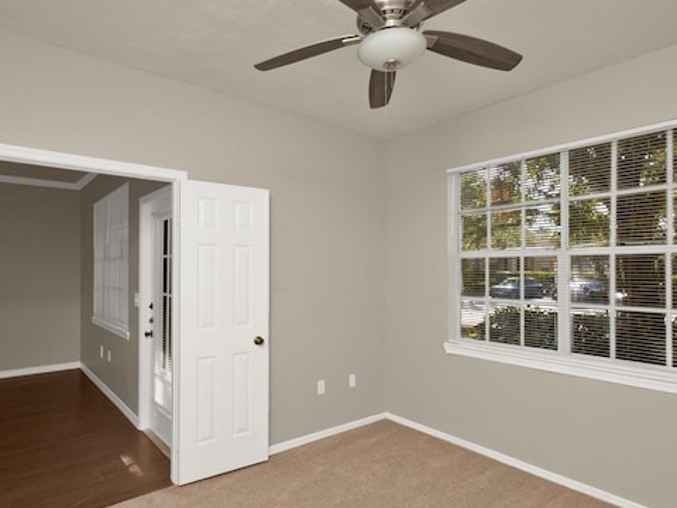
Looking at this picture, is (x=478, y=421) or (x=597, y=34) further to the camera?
(x=478, y=421)

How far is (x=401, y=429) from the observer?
13.2ft

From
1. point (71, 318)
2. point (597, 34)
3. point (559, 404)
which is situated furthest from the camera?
point (71, 318)

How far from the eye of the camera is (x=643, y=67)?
2696 mm

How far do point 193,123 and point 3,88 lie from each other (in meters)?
1.09

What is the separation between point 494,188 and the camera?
358 cm

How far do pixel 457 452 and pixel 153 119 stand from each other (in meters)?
3.36

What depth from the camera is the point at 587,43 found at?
2563 millimetres

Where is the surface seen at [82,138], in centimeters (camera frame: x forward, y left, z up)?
(275, 156, 70)

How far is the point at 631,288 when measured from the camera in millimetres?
2825

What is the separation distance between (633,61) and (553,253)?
4.27 feet

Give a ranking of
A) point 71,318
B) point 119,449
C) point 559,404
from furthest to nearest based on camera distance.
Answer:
point 71,318 → point 119,449 → point 559,404

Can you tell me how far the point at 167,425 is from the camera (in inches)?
147

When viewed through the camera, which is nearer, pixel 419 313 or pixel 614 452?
pixel 614 452

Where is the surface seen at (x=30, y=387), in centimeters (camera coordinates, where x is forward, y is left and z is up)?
(557, 383, -166)

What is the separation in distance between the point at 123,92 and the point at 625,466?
3971 mm

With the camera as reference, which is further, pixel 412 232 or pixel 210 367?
pixel 412 232

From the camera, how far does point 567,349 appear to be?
123 inches

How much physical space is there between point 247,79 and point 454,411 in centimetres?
308

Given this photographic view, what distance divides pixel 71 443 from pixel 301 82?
137 inches

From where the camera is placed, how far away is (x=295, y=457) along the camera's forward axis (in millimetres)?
3461

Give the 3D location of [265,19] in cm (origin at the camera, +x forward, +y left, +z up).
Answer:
(236, 38, 124)

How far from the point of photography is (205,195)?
318 cm
